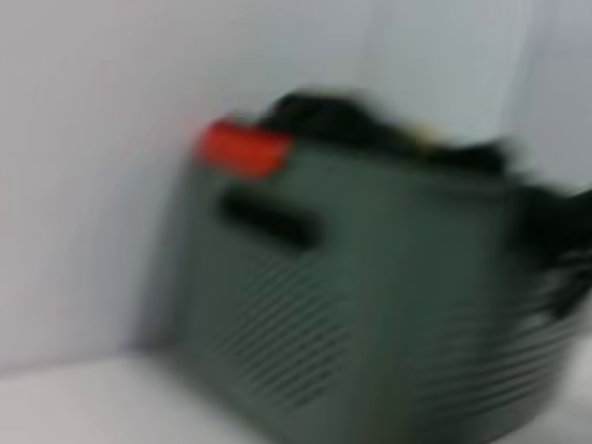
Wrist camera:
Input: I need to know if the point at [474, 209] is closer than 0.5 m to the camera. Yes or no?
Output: yes
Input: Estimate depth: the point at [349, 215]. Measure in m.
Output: 0.38
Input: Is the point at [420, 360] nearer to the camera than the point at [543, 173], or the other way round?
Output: point at [420, 360]
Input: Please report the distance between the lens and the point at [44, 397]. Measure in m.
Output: 0.44
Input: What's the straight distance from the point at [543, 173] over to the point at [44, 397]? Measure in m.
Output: 0.78
